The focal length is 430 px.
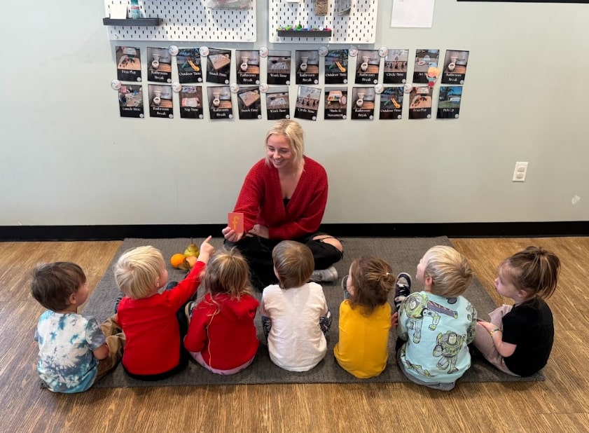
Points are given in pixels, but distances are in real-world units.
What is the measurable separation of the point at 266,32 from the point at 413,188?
1352mm

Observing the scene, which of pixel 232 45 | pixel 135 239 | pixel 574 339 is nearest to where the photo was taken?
pixel 574 339

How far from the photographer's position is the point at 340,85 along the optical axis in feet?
8.54

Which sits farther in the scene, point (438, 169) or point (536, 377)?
point (438, 169)

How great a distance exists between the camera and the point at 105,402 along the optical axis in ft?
5.57

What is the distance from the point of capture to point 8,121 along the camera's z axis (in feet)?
8.52

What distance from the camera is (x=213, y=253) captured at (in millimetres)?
2014

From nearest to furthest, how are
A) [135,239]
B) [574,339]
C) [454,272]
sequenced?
[454,272], [574,339], [135,239]

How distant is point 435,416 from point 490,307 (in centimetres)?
84

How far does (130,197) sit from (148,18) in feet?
3.59

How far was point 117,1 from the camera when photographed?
2340 millimetres

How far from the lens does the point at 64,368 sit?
65.0 inches

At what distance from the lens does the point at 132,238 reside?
116 inches

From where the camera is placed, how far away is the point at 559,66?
2.62m

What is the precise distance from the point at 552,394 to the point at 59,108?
9.57ft

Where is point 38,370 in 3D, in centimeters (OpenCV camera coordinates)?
(-99, 60, 168)

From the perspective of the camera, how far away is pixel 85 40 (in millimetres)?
2434

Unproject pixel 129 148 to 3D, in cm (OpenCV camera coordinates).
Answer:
(-102, -42, 269)

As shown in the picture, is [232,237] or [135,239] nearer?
[232,237]

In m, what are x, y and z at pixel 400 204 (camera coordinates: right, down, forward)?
(0.72, -0.08, 2.95)

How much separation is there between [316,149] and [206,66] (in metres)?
0.82

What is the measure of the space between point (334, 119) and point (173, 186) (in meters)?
1.11

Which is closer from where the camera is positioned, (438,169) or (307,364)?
(307,364)
